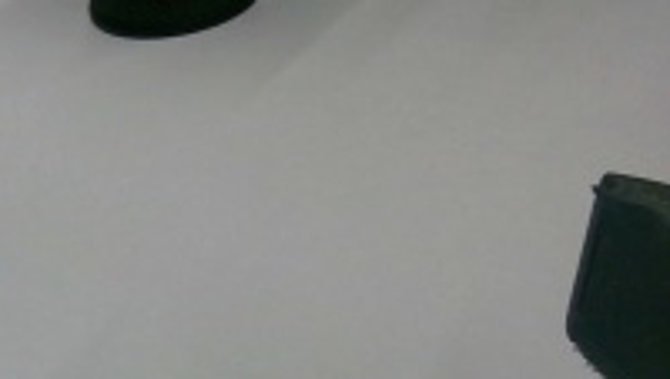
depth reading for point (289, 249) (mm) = 211
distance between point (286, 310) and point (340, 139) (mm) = 81
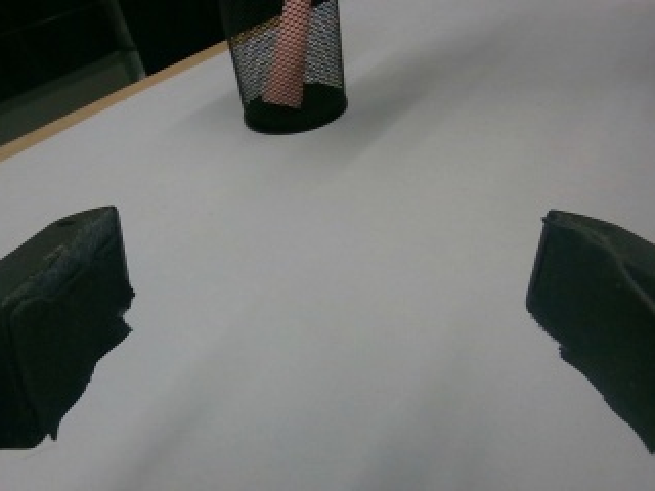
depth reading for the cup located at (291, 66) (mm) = 299
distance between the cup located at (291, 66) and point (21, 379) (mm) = 278
